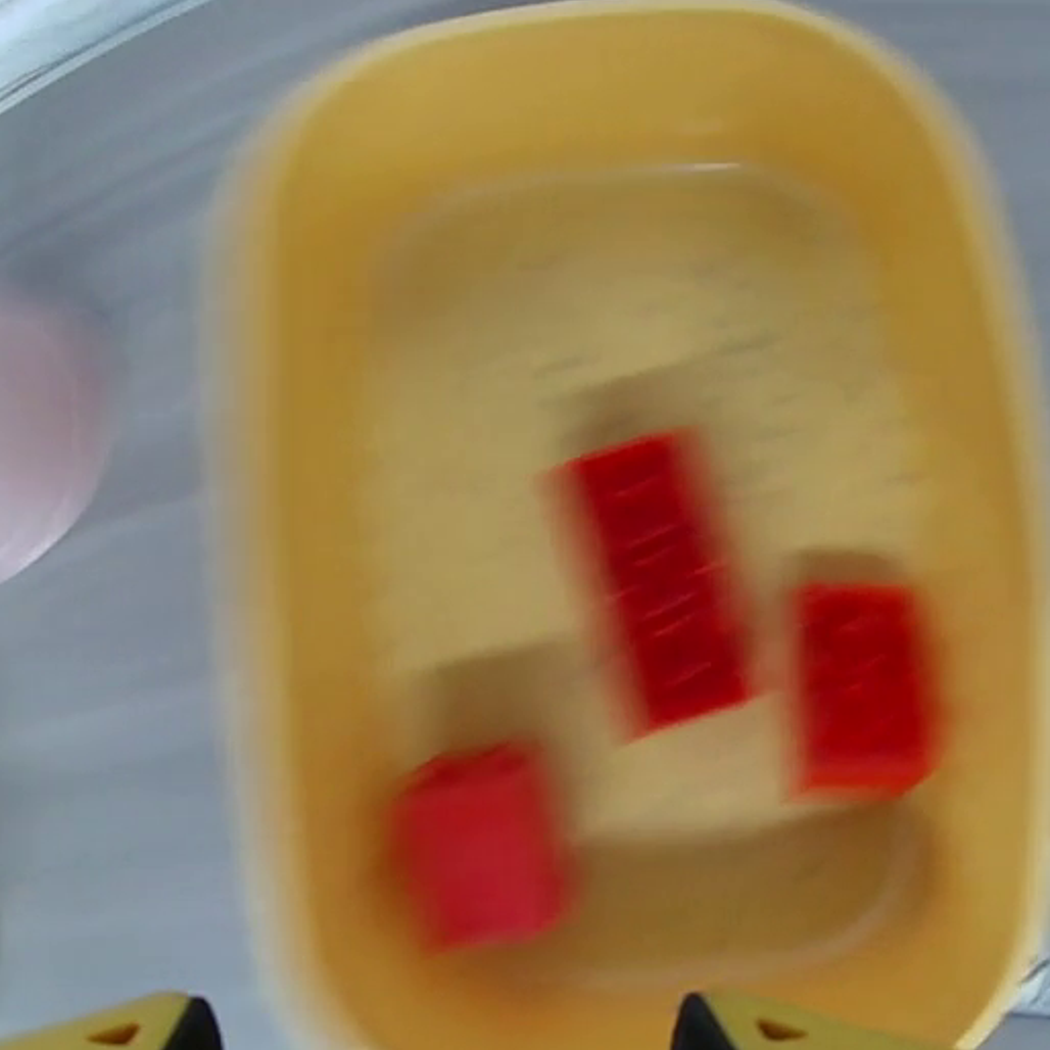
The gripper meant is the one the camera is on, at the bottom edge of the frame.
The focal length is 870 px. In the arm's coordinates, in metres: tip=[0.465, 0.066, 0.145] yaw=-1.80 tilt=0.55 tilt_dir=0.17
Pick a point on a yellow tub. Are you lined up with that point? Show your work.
Yellow tub: at (262, 493)
Where the gripper would land: (589, 819)
Gap right in the picture ≈ -0.058 m
Gap up in the picture ≈ 0.075 m
Picture right, in the arm's axes = (cos(yaw), sin(yaw)) = (cos(-1.80), sin(-1.80)) = (-0.227, -0.974)
Picture up, in the arm's axes = (-sin(yaw), cos(yaw)) = (0.974, -0.227)
Move = gap right × picture right + gap up × picture up = -0.058 × (-0.227, -0.974) + 0.075 × (0.974, -0.227) = (0.086, 0.039) m
New position = tip + move = (0.465, 0.066) + (0.086, 0.039) = (0.551, 0.105) m
Length of the move = √(0.086² + 0.039²) = 0.094 m
Lined up (within 0.02 m)? 0.094 ≥ 0.02, so no
